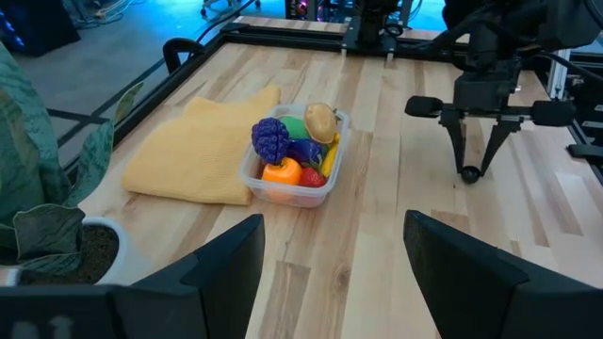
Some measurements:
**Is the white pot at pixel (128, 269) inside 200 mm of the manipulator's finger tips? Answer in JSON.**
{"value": false}

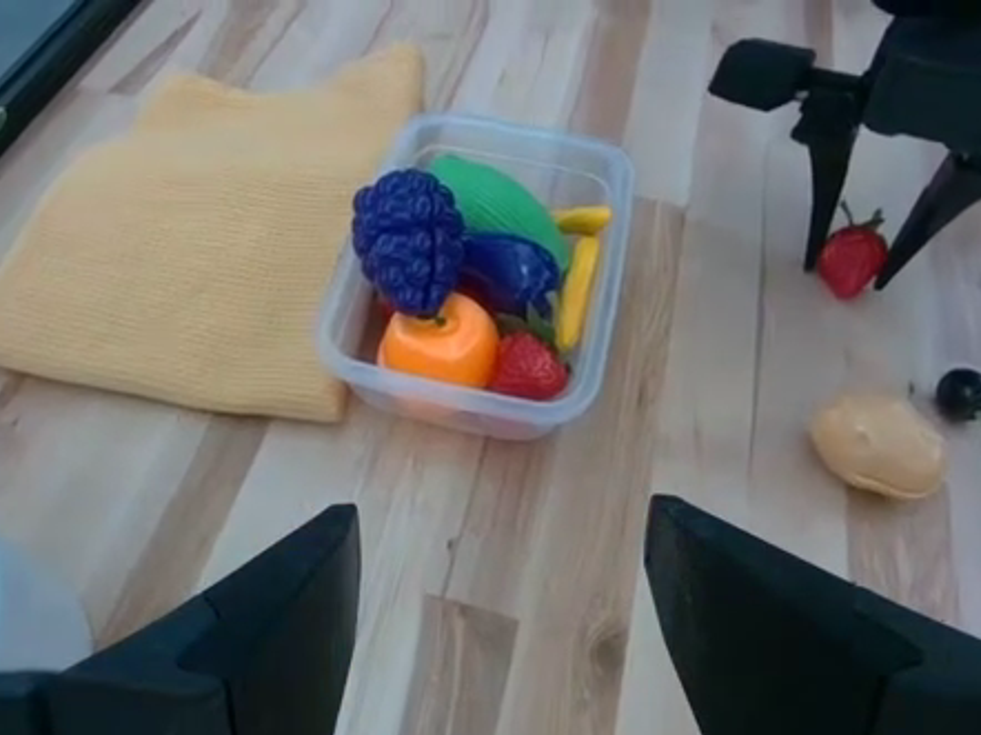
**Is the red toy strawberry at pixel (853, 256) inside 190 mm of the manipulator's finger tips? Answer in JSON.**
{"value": false}

